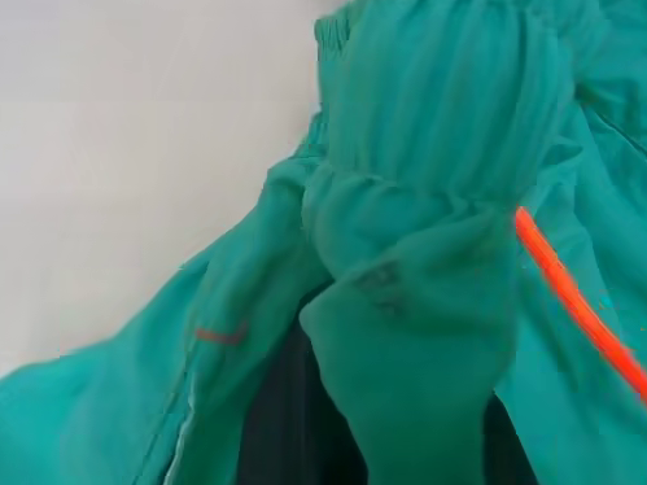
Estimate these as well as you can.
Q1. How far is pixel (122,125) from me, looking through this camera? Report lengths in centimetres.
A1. Approx. 25.4 cm.

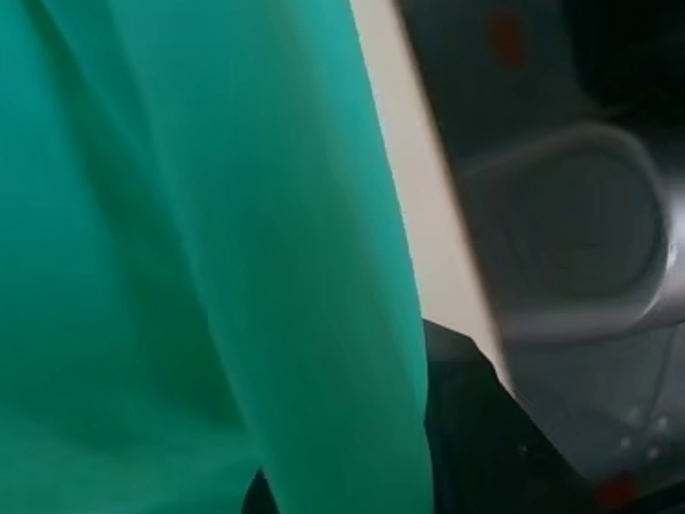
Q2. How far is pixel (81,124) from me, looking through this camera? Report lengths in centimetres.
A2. Approx. 9.4 cm.

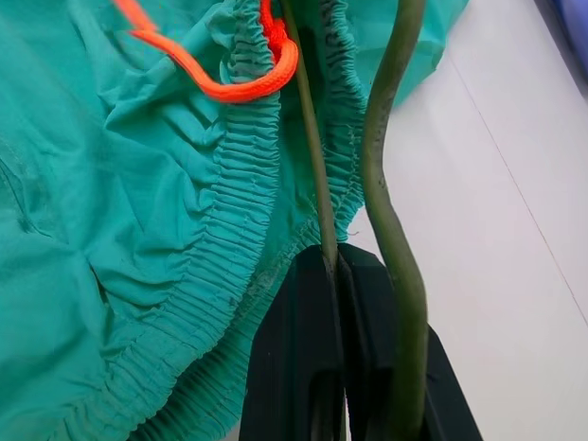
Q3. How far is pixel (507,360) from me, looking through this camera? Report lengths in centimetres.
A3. Approx. 23.9 cm.

